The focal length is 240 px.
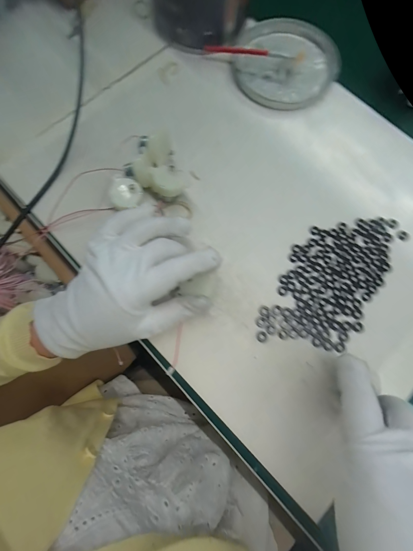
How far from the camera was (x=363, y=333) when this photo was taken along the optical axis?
0.24m

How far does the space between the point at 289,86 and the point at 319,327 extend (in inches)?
11.67

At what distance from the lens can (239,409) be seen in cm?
22.4

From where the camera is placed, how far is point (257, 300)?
0.801 ft

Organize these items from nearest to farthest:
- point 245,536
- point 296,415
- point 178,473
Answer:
point 296,415 < point 178,473 < point 245,536

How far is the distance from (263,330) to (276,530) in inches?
12.69

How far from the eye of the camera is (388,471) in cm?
13.7

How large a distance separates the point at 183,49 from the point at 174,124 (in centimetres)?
11.0

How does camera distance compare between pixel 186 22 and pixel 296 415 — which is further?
pixel 186 22

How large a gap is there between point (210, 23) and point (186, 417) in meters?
0.51

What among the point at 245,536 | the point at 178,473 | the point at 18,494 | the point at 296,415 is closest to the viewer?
the point at 18,494

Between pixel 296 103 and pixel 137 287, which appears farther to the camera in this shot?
pixel 296 103

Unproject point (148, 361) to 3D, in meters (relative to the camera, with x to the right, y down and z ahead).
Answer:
(-0.096, 0.143, 0.401)

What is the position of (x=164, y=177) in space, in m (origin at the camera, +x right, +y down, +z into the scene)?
(-0.042, -0.100, 0.246)

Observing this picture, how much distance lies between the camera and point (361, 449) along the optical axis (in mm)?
149

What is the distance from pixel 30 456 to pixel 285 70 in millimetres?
479

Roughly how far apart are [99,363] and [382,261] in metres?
0.37

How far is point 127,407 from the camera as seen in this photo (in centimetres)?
32.5

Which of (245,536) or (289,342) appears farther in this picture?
(245,536)

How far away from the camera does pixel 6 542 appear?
0.454 feet

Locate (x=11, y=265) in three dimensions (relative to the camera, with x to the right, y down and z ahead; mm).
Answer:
(-271, -14, 335)

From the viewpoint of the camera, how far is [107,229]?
210 millimetres

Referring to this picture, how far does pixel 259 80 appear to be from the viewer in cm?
30.4
